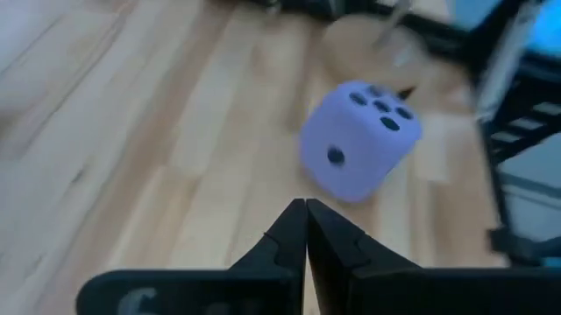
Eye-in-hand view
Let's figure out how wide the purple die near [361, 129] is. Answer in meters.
The span of the purple die near [361, 129] from edge to edge is 0.107 meters.
